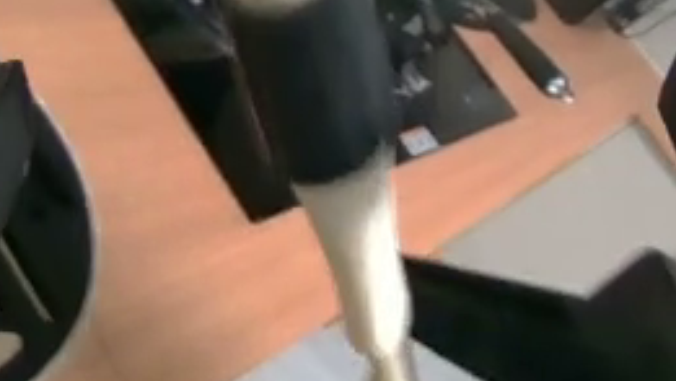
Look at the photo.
> how about point (x=99, y=6), is it farther than 1 m from the camera
True or false?
False
> How far is point (x=185, y=66) from point (x=99, y=6)? Reply in plain English.
I get 0.095 m.
> Checking: how far is point (x=91, y=63) from my camera right now? Reply in plain English.
It's about 0.655 m away.
> Give the depth of point (x=24, y=19) relative to the camera. Reply in plain English.
That's 0.622 m.
